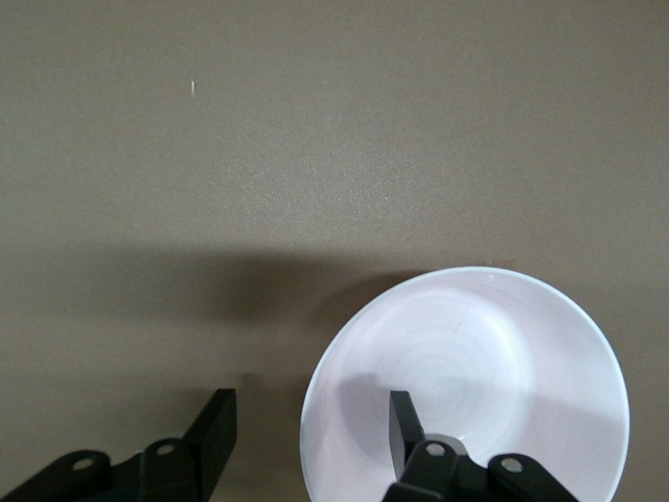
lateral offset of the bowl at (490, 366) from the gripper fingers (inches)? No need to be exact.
Maybe 3 inches right.
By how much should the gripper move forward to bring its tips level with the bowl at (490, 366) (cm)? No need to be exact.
2 centimetres more.
